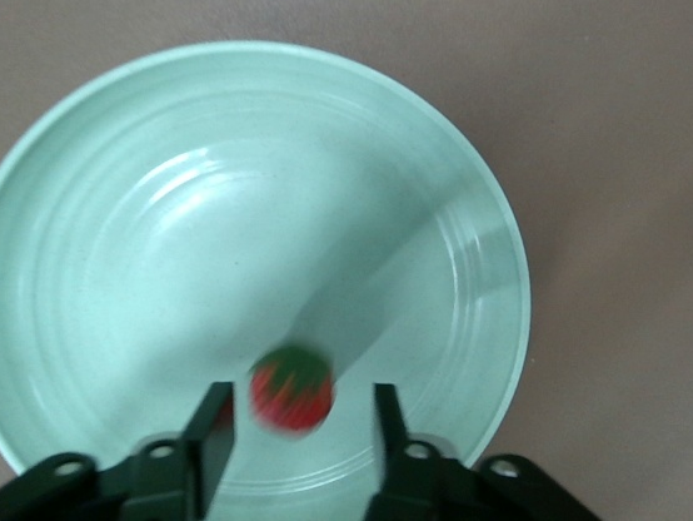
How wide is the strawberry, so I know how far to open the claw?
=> 1.2 inches
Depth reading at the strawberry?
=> 6.7 inches
